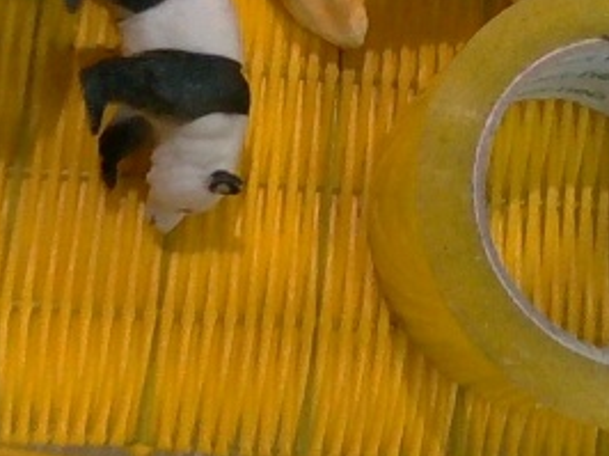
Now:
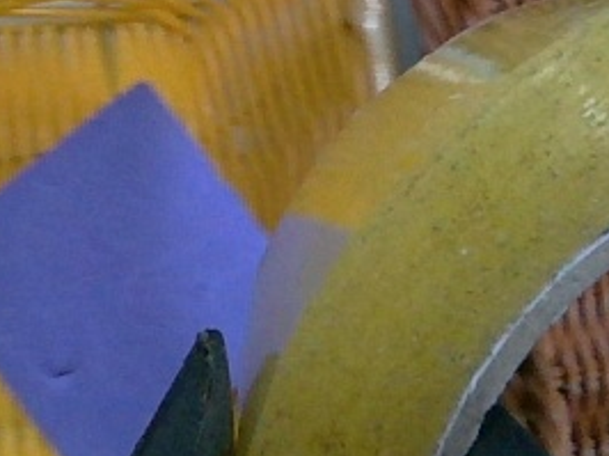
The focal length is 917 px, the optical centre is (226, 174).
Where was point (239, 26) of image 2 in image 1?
out of view
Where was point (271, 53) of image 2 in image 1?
out of view
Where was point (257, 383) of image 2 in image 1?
moved
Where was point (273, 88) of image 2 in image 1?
out of view
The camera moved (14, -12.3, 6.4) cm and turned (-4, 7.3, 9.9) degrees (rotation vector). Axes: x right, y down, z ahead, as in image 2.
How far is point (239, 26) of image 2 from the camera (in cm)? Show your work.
Match in image 1: out of view, so can't triangulate
Depth ≈ 23.8 cm
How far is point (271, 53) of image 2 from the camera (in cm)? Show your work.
Match in image 1: out of view, so can't triangulate
Depth ≈ 23.0 cm
